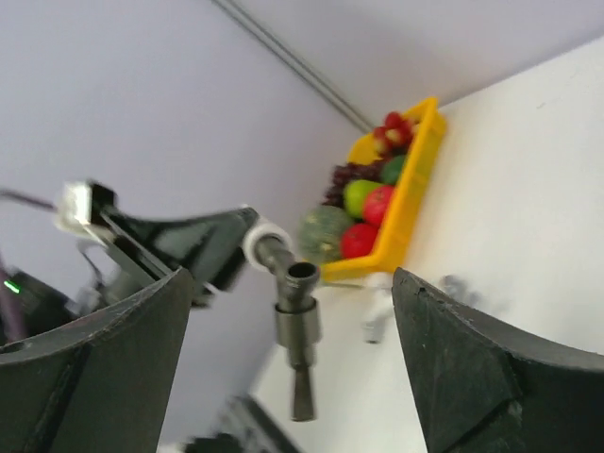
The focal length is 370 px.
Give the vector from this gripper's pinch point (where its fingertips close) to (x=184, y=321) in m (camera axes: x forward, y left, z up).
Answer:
(-0.008, 0.041, -0.015)

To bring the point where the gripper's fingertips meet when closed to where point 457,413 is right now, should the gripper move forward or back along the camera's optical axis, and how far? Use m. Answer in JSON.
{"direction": "back", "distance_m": 0.059}

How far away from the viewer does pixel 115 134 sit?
0.72 m

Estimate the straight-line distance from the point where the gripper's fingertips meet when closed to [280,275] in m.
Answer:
0.08

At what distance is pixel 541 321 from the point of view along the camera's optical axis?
1.193 ft

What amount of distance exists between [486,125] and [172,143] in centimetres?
59.9

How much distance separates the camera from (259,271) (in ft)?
2.74

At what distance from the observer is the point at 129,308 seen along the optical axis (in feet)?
0.33

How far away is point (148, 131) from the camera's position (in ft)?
2.44

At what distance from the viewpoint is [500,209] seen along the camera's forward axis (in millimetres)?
491

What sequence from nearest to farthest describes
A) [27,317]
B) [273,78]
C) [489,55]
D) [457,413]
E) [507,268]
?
[457,413] → [27,317] → [507,268] → [489,55] → [273,78]

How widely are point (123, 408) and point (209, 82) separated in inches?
32.10

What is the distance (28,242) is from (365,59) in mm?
740

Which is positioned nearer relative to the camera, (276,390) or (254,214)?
(254,214)

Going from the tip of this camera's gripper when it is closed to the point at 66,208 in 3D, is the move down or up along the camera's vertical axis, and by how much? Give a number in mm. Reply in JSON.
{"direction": "up", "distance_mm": 39}

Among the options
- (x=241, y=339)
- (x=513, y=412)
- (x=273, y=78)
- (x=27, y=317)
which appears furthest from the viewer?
(x=273, y=78)

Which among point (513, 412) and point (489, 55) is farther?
point (489, 55)

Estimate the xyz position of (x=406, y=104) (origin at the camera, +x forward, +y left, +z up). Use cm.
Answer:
(83.8, -23.8, 28.5)

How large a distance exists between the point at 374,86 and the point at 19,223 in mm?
759

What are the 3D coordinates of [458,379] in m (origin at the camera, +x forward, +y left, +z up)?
(0.090, -0.038, -0.037)

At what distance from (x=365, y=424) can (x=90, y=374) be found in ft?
1.53

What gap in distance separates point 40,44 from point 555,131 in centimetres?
86.0

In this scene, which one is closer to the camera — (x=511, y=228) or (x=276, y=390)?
(x=511, y=228)

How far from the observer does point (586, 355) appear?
0.07 metres

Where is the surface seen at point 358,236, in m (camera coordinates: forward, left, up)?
(0.620, -0.094, -0.011)

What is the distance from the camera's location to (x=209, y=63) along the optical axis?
80.3 centimetres

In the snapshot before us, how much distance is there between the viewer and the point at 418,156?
64.0cm
